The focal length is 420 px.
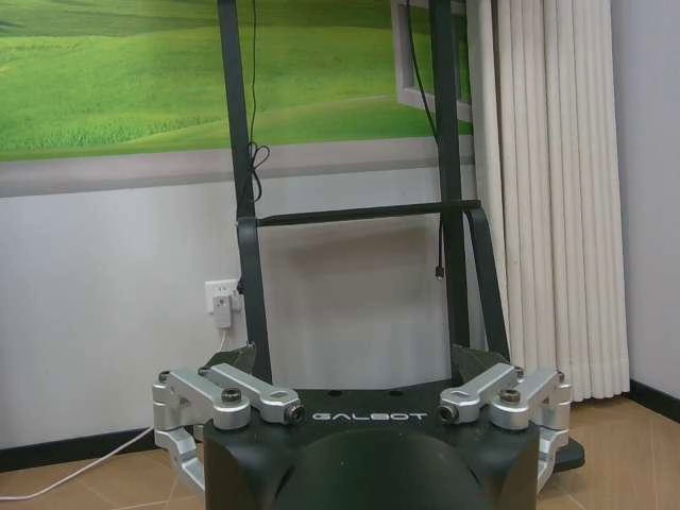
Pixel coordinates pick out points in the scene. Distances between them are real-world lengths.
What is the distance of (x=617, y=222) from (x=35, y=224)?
1504mm

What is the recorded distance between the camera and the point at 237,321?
111.5 centimetres

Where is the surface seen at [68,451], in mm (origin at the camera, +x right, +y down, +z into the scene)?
(-690, 497, 1068)

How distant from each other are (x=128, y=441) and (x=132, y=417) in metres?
0.063

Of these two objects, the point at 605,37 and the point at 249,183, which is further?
the point at 605,37

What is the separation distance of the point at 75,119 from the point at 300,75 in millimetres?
568

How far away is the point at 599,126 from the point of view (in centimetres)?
107.7

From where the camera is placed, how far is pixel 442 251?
1.136 m

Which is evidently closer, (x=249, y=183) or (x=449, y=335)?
(x=249, y=183)

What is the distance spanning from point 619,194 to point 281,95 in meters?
0.941

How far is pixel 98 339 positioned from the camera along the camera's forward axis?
107.1 cm

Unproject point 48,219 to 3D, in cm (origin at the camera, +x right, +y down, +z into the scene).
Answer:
(-71.3, -9.9, 102.6)

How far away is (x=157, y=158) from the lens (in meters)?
1.053

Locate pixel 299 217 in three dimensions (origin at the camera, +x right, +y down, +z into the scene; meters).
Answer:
(-0.071, -0.082, 0.822)

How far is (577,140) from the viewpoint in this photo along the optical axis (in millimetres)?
1071

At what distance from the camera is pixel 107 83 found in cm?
101.9

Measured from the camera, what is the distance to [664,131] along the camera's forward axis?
3.276 ft

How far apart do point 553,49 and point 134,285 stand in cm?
122.8

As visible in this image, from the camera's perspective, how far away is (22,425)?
1059 millimetres

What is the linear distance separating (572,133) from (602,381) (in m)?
0.678

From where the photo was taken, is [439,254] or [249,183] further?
[439,254]
